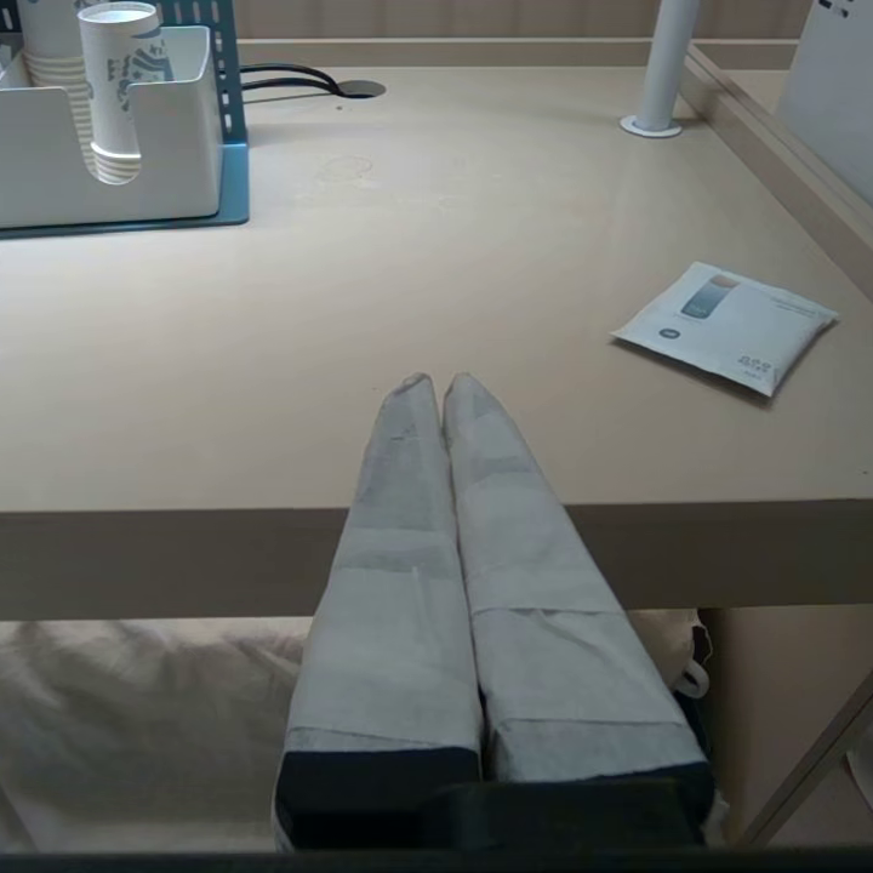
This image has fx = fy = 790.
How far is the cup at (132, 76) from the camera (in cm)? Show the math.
Physical size: about 5.7 cm
Edge pixels: (88, 82), (173, 71)
Size in pixels = sqrt((173 - 88)^2 + (82 - 71)^2) = 86 px
Distance from the camera = focal length * physical size / size in pixels = 790 * 5.7 / 86 = 52.4 cm
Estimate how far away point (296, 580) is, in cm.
41.7
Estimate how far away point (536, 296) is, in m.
0.523
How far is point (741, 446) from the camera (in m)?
0.415
